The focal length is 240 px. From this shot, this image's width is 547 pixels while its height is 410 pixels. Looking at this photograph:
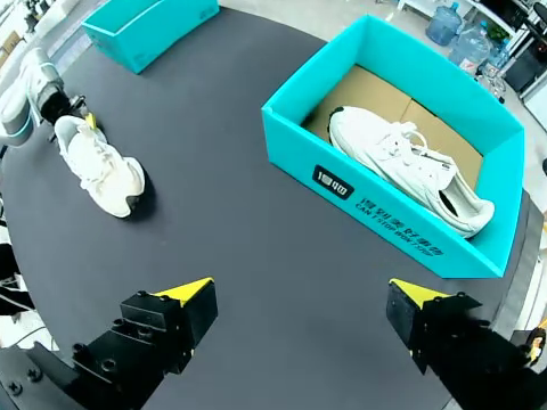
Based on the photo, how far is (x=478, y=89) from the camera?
0.869 ft

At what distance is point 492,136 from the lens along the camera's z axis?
1.009 feet

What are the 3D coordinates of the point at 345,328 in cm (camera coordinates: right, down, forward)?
(10.5, 19.0, 31.9)

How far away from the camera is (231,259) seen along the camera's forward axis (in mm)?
355

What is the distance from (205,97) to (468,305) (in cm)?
49.3

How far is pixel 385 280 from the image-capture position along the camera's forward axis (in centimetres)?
33.2

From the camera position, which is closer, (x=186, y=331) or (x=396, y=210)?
(x=186, y=331)

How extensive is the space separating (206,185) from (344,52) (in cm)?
32.5

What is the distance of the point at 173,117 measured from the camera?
1.387ft

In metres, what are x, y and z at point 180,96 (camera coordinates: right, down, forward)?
(-0.199, -0.221, 0.436)

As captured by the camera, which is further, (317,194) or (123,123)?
(123,123)

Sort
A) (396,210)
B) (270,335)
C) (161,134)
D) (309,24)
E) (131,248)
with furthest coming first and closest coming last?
1. (309,24)
2. (161,134)
3. (131,248)
4. (270,335)
5. (396,210)

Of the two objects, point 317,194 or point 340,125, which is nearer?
point 340,125

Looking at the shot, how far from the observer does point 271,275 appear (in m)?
0.35

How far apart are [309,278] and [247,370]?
0.600 ft

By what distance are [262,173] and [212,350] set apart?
0.30 meters

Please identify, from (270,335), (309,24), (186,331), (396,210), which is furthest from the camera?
(309,24)

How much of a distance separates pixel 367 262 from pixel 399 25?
2.32m

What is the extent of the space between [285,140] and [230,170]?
135 mm

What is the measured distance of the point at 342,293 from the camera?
1.092ft

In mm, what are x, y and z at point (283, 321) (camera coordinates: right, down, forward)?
(10, 174, 328)

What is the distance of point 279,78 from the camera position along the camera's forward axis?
17.03 inches

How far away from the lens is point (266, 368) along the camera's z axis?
1.018 feet
